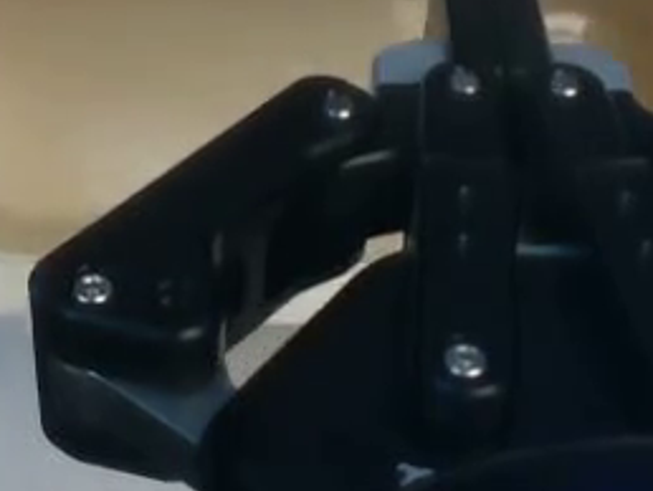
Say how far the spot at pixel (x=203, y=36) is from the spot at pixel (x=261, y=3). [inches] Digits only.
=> 1.1
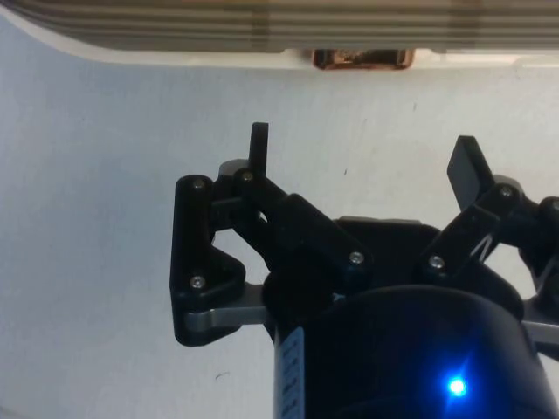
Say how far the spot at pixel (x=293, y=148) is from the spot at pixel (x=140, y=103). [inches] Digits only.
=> 4.7
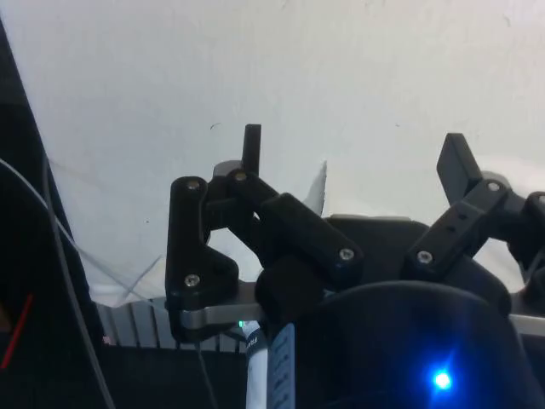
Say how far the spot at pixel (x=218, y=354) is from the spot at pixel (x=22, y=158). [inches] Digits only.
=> 21.5
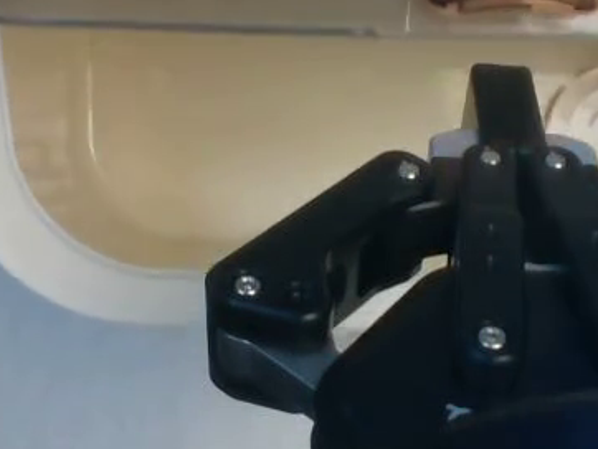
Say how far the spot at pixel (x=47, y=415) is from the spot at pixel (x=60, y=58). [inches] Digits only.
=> 7.0
